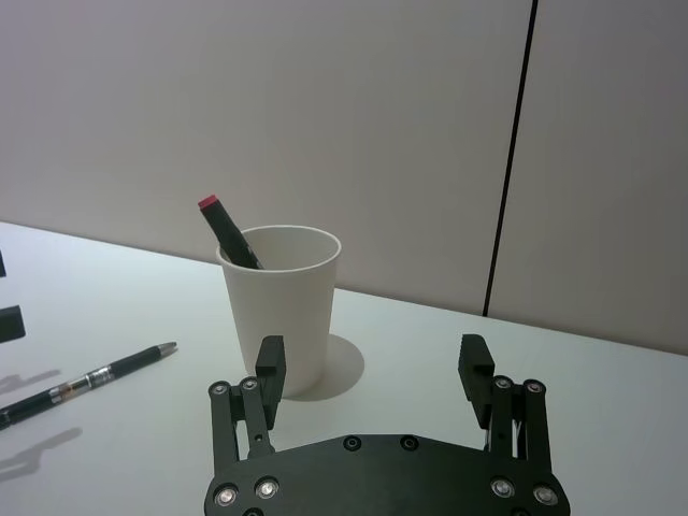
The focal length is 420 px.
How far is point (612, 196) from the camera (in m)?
0.358
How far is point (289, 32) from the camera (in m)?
0.404
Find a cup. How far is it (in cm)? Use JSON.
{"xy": [283, 298], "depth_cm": 27.6}
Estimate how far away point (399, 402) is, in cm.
32.2
